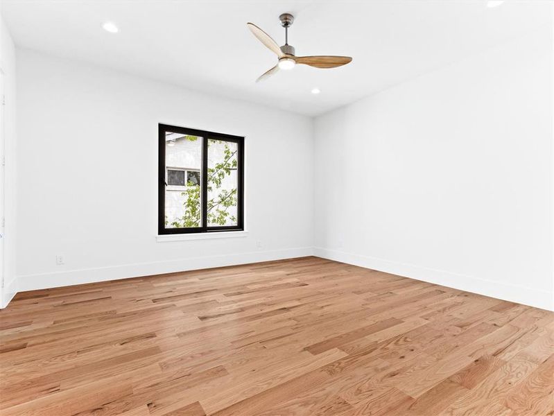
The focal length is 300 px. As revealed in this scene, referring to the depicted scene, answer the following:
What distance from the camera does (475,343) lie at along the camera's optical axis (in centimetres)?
213

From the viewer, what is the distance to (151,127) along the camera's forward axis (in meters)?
4.19

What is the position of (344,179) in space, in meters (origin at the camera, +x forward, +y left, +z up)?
(5.21, -1.18, 0.50)

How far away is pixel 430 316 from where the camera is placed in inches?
105

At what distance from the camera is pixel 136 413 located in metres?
1.39

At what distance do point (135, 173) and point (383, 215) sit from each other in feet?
11.9

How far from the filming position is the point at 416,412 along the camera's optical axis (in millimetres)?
1420

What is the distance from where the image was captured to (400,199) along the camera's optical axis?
4.27 meters

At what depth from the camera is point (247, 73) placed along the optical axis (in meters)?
3.97

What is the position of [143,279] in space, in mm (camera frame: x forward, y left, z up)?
(3939, 1763, -941)

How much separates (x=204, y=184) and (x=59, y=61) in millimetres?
2341

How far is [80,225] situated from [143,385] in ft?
9.23

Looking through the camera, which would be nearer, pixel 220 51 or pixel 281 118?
pixel 220 51

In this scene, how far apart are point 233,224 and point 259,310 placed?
2.50m

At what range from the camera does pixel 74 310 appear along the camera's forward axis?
2.76m

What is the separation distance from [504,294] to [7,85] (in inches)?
218

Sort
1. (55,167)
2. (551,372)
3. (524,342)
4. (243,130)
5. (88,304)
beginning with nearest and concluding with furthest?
(551,372)
(524,342)
(88,304)
(55,167)
(243,130)

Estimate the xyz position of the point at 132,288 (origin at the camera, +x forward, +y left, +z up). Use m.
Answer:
(3.49, 1.70, -0.95)

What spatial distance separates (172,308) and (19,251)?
6.73 feet

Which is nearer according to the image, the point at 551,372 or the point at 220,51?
the point at 551,372

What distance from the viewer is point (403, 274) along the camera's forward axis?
416 centimetres

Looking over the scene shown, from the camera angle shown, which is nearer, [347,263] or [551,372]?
[551,372]

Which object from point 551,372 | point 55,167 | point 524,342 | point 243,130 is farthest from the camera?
point 243,130
